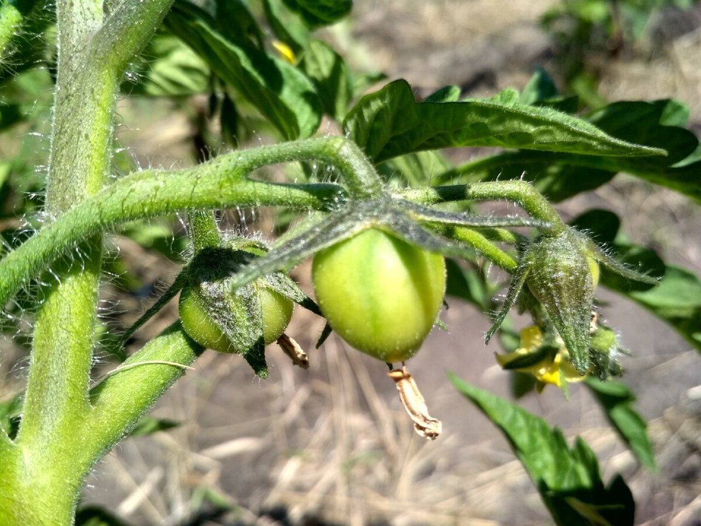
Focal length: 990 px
Operator: Not the length, the width: how wide is the unripe green tomato seen at (379, 293) in m?
Robot: 0.017 m
Operator: How much jaw opening does the hairy stem seen at (493, 193) require in m?
Robot: 0.003 m
Operator: I'm curious how wide the flower bud seen at (564, 290) is. In m, please.
Robot: 0.009 m
Operator: What would you say the width of the dried flower remnant seen at (415, 404) is in m?
Robot: 0.003 m
Operator: Which one is closer to the lens, the yellow tomato flower seen at (542, 366) or the green leaf seen at (472, 125), in this image?
Robot: the green leaf
Operator: From the image, estimate how long the dried flower remnant seen at (415, 404) really is. In m, please.
Robot: 0.012 m
Operator: From this vantage point, how far off is the flower bud seen at (564, 290) in m?
Robot: 0.148 m
